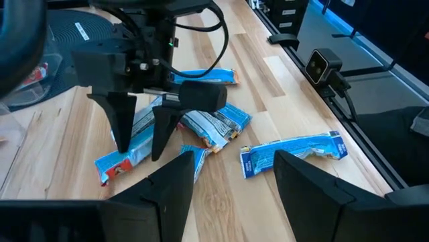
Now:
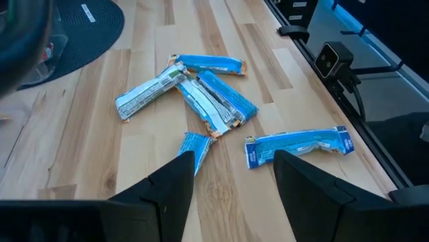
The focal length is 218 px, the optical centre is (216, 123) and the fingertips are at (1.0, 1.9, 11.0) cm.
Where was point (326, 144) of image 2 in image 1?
[320, 149]
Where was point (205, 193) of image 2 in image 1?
[203, 205]
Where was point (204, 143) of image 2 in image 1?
[199, 155]
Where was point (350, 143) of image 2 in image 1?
[343, 147]
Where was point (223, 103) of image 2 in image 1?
[217, 116]
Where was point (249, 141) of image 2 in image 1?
[244, 151]
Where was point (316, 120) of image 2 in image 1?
[310, 126]
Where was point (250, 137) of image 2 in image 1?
[245, 147]
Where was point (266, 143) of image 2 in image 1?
[261, 152]
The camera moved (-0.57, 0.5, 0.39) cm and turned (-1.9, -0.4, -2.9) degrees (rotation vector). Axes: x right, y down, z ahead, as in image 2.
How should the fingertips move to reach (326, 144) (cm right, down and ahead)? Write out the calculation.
Same point in image 1: (320, 149)
Lens distortion: small
Corrected for the turn = (320, 149) rotated by (1.9, 0.4, 2.9) degrees = (320, 147)
Disparity in x = 320 − 326 = -6 px, too small to triangulate
Depth by eye ≈ 26.3 cm
Right of the camera ≈ 13.5 cm
Down from the camera ≈ 2.5 cm
From the fingertips = (right, down, depth) − fingertips = (13.5, 2.5, 26.3) − (1.0, 1.9, 11.0) = (12.5, 0.6, 15.3) cm
Between the fingers? no
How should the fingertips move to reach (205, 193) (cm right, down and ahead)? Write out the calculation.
Same point in image 1: (203, 205)
Lens distortion: small
Corrected for the turn = (203, 205) rotated by (1.9, 0.4, 2.9) degrees = (201, 196)
Disparity in x = 201 − 205 = -4 px, too small to triangulate
Depth by eye ≈ 24.1 cm
Right of the camera = (x − centre x) × depth ÷ focal length = (205 − 216) × 24.1 ÷ 218 = -1.2 cm
Down from the camera = (y − centre y) × depth ÷ focal length = (193 − 123) × 24.1 ÷ 218 = 7.7 cm
From the fingertips = (right, down, depth) − fingertips = (-1.2, 7.7, 24.1) − (1.0, 1.9, 11.0) = (-2.2, 5.8, 13.1) cm
Between the fingers? no
